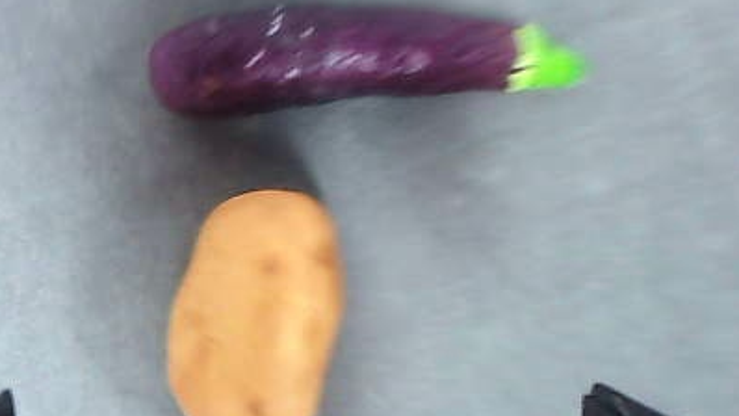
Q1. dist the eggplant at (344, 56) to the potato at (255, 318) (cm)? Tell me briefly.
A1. About 10.7 centimeters.

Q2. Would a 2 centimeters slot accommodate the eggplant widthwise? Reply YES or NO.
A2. NO

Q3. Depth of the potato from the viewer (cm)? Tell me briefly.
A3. 28.1 centimeters.

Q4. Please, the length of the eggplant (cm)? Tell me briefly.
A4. Estimated 15.6 centimeters.

